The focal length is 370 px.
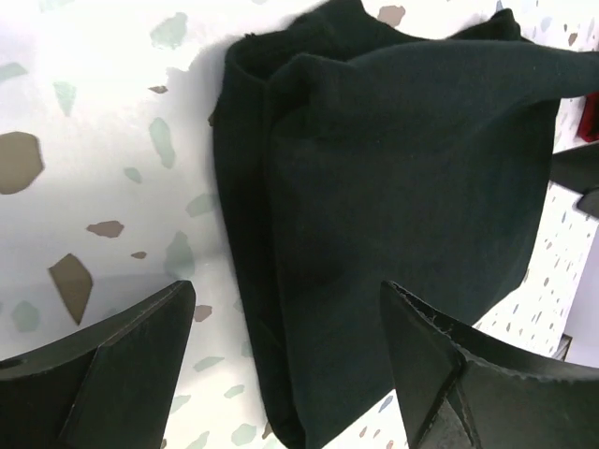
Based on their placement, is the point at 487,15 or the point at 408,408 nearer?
the point at 408,408

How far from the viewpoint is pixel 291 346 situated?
0.177 m

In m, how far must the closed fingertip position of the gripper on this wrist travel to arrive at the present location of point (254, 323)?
0.039

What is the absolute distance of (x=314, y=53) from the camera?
14.4 cm

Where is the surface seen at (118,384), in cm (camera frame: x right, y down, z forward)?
(-4.5, 3.8, 8.6)

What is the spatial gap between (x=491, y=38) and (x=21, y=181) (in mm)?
250

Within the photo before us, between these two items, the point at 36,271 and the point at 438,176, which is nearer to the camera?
the point at 36,271

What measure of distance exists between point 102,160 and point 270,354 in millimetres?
119

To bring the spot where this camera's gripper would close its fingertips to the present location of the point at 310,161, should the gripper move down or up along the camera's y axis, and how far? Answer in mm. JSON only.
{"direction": "up", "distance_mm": 50}

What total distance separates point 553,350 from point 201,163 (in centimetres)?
80.3

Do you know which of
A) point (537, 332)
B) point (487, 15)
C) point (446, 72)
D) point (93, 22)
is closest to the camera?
point (93, 22)

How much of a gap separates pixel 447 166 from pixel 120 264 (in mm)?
177

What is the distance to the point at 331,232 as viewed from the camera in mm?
168

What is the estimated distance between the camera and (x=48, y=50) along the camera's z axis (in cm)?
10.2

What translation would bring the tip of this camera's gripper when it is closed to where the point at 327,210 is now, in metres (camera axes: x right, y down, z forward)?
(0.018, -0.032, 0.013)

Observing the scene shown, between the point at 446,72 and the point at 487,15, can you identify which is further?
the point at 487,15

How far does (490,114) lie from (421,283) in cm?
10.7

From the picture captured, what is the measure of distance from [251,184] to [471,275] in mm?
193

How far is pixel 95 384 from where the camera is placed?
0.077 metres

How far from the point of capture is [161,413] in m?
0.112

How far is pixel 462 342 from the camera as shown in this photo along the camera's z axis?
84 millimetres

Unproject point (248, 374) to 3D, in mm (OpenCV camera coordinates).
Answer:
(-30, 78, 192)

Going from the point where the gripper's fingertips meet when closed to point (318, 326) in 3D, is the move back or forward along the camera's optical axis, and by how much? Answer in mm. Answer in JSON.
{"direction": "forward", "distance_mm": 36}

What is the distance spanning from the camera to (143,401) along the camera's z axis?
10.0cm

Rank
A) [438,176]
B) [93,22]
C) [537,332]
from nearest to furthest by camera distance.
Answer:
1. [93,22]
2. [438,176]
3. [537,332]

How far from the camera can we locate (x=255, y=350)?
0.604 ft

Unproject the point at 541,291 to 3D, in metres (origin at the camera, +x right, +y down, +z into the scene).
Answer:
(0.336, 0.091, 0.514)
